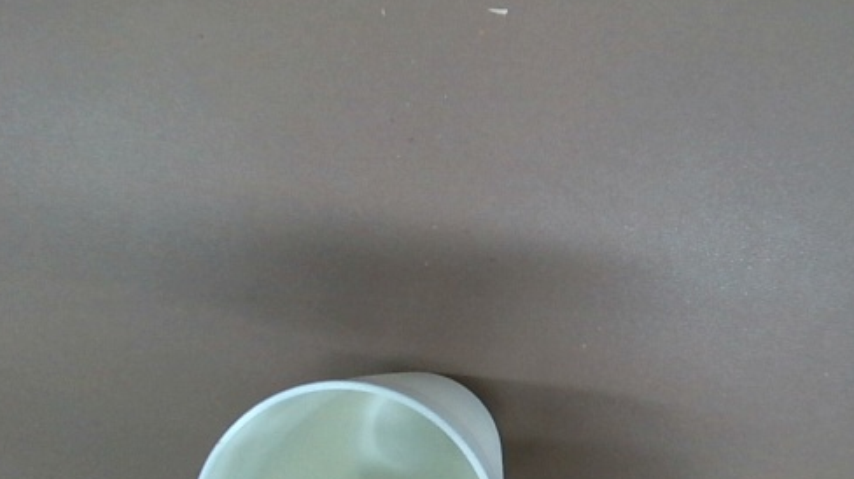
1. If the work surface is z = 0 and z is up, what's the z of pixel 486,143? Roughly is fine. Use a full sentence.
Measured up from the work surface, pixel 486,143 is at 0 cm.
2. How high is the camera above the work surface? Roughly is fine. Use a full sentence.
The camera is 23 cm above the work surface.
